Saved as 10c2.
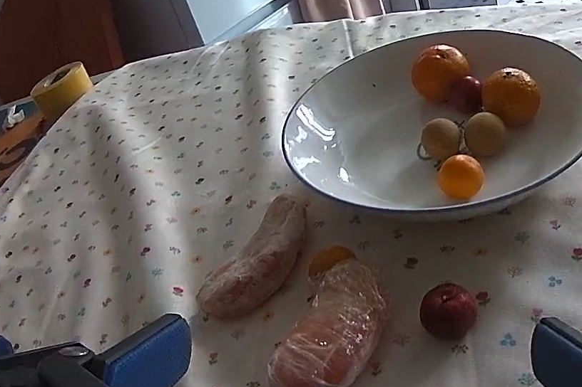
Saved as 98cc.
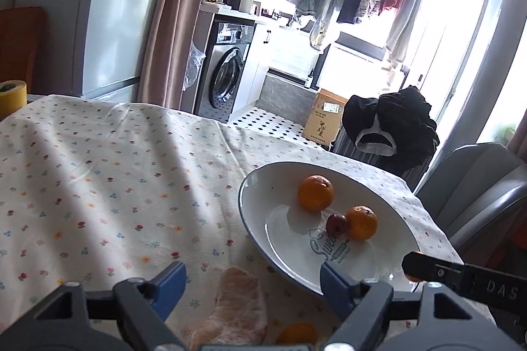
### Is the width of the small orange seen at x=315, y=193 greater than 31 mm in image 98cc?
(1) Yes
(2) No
1

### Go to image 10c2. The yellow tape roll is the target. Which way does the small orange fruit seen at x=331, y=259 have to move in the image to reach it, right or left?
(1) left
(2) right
1

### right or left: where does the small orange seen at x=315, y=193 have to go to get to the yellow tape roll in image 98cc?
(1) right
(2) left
2

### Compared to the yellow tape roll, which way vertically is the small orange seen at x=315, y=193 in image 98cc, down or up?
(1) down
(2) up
1

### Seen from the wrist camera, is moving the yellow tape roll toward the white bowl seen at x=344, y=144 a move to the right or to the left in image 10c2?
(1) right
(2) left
1

